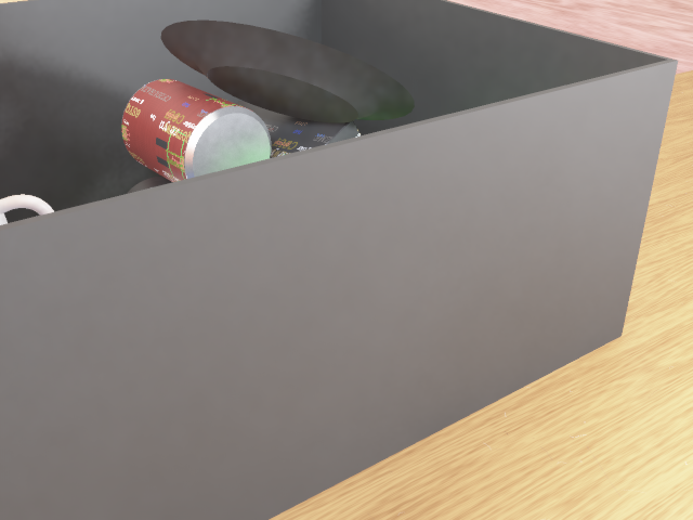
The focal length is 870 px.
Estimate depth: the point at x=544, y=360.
24.8 inches.
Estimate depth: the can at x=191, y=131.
24.2 inches.
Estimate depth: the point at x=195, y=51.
24.7 inches.
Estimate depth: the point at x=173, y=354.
16.3 inches.
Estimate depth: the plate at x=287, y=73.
23.4 inches.
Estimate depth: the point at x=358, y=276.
18.6 inches.
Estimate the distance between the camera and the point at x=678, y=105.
48.1 inches.
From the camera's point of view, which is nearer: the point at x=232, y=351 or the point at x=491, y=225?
The point at x=232, y=351.
